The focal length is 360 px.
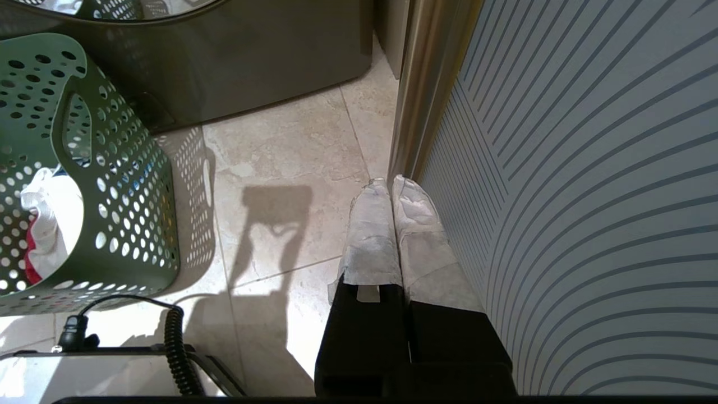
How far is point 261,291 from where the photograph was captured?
0.688 m

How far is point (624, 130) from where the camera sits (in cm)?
16.9

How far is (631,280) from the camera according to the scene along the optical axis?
0.186 meters

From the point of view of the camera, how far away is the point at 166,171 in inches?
29.01

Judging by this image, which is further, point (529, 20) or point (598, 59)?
point (529, 20)

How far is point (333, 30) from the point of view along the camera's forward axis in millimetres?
684

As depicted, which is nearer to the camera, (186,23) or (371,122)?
(186,23)

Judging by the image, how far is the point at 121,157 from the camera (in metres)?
0.552

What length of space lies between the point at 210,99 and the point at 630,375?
0.770 m

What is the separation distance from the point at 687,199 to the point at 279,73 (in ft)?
2.310

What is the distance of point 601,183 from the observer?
192mm

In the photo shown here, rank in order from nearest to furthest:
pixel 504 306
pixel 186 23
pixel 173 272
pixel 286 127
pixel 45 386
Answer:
pixel 504 306 → pixel 45 386 → pixel 186 23 → pixel 173 272 → pixel 286 127

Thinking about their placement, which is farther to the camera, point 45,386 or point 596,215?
point 45,386

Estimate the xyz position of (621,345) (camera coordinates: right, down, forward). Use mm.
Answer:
(150, 83, 204)

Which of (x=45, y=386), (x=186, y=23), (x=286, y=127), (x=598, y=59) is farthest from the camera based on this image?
(x=286, y=127)

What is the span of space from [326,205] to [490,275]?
43.0 centimetres

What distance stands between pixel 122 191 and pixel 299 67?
399mm

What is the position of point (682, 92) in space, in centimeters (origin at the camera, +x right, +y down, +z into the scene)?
(12.6, -4.2, 13.9)

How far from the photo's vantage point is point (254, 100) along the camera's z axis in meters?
0.777

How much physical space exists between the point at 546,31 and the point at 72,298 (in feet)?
1.982

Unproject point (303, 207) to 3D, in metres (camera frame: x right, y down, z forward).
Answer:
(-0.115, 0.015, 0.743)

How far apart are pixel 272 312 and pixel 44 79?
21.36 inches

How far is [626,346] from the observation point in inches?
7.89
